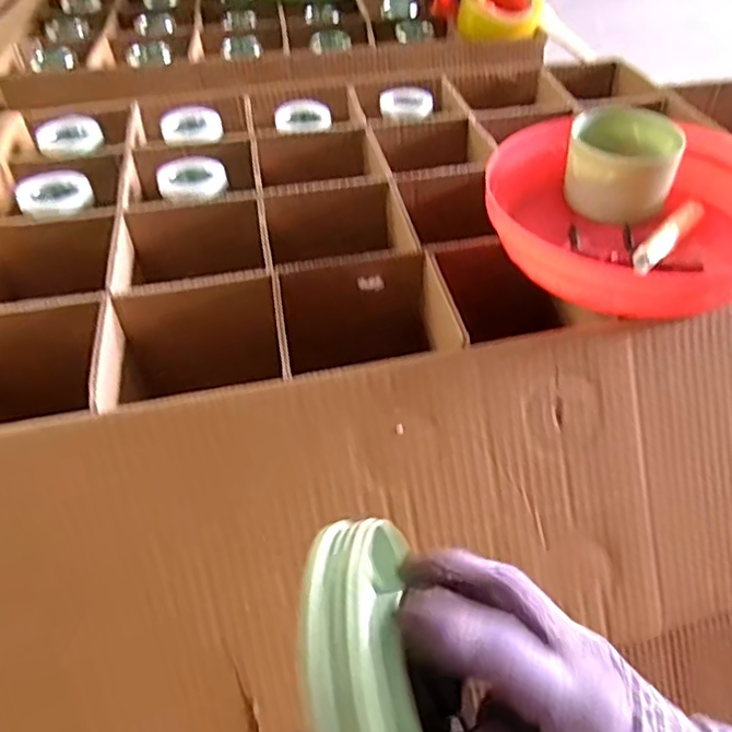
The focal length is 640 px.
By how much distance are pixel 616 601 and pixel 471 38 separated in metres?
0.74

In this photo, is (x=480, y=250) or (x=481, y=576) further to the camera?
(x=480, y=250)

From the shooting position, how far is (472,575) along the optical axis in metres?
0.26

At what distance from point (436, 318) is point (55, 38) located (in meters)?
0.74

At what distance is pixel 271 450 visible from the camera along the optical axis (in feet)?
1.31

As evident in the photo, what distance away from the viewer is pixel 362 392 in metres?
0.40

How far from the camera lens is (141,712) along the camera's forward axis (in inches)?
15.35

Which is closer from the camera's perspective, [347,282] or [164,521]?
[164,521]

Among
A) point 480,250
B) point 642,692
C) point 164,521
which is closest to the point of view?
point 642,692

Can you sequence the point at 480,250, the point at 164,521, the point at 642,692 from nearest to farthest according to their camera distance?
the point at 642,692
the point at 164,521
the point at 480,250

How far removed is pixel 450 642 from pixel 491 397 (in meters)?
0.21

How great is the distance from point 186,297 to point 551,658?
0.35 metres

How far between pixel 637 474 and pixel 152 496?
0.31 metres

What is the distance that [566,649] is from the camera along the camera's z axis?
9.41 inches

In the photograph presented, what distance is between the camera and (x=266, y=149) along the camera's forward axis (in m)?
0.65

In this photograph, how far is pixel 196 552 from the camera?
15.63 inches

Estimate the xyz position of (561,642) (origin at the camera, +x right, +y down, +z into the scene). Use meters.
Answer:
(0.077, 0.110, 0.241)

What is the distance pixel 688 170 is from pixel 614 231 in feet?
0.37

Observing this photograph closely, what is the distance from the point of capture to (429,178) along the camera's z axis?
1.881 ft

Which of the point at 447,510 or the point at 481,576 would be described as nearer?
the point at 481,576

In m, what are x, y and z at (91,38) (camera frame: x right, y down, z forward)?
(-0.350, -0.422, 0.895)

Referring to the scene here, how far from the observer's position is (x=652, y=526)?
425 millimetres

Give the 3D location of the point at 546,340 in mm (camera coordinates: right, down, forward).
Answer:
(118, -16, 403)
